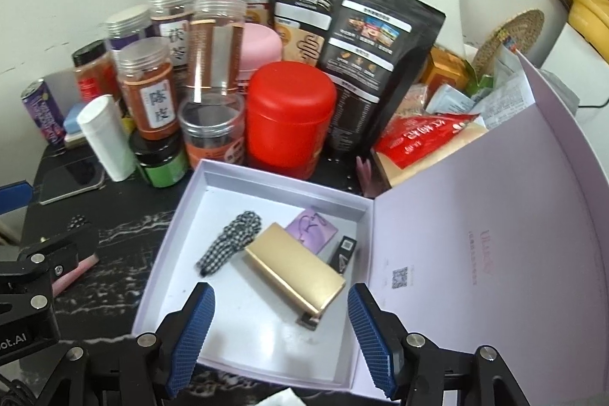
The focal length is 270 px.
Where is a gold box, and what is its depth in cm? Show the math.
Location: (293, 272)
Opposite edges: (257, 235), (330, 303)
Apparent size = sqrt((330 - 257)^2 + (303 - 235)^2) = 100 px
Physical size: about 10.2 cm
Distance = focal length * physical size / apparent size = 270 * 10.2 / 100 = 27.5 cm
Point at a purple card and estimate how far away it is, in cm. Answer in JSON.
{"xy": [313, 231], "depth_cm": 32.6}
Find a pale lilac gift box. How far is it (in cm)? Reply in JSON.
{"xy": [167, 250], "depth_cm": 27.1}
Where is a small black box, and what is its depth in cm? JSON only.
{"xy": [345, 250], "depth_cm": 30.7}
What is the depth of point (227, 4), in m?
0.199
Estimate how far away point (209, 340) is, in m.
0.268
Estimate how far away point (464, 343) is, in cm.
13.5
